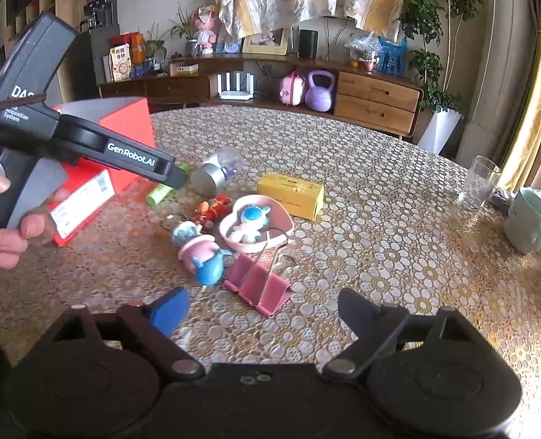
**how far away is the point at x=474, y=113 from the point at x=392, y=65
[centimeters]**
Close to 64.1 centimeters.

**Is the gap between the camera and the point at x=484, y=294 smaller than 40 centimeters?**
yes

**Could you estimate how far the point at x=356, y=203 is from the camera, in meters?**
Roughly 0.330 meters from the viewpoint.

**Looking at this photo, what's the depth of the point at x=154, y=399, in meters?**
That's 0.042 meters.

